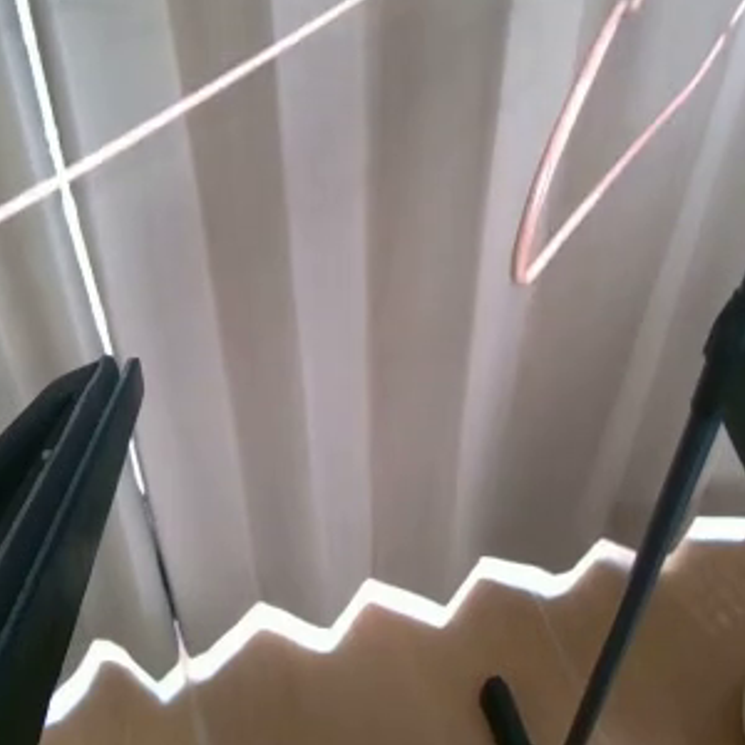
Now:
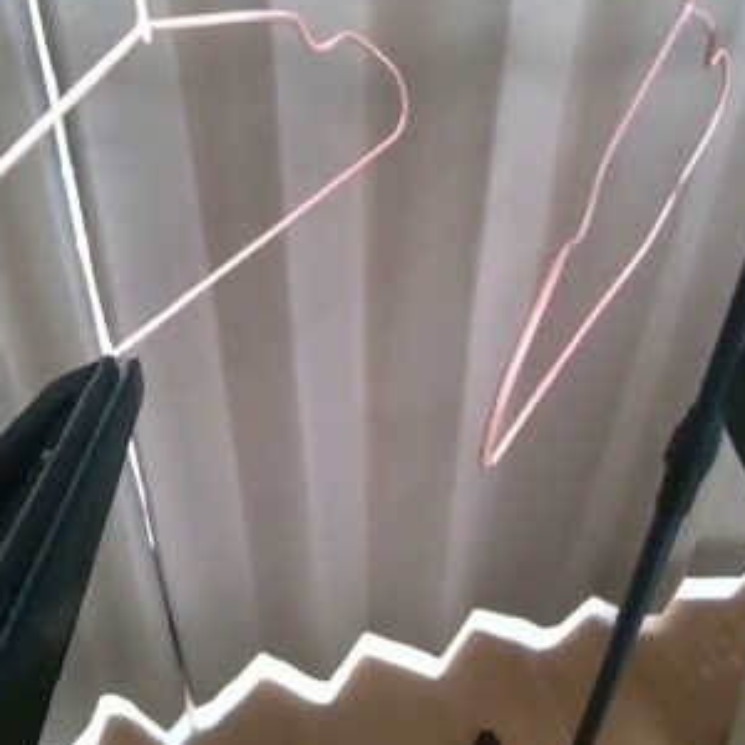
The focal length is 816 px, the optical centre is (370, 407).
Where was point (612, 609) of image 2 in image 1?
[625, 551]
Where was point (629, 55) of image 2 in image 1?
out of view
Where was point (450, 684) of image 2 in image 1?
[457, 631]
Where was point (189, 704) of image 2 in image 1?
[183, 654]
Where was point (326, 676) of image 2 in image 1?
[327, 624]
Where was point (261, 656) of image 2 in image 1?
[259, 605]
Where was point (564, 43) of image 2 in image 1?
out of view
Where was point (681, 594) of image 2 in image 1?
[692, 535]
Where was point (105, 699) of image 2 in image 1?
[95, 644]
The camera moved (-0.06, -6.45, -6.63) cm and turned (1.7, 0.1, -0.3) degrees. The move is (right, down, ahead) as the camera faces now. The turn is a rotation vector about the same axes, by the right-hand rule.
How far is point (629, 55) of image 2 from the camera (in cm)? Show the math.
Same point in image 1: out of view, so can't triangulate
Depth by eye ≈ 82.1 cm
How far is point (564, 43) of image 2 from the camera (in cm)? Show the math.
Same point in image 1: out of view, so can't triangulate
Depth by eye ≈ 79.6 cm
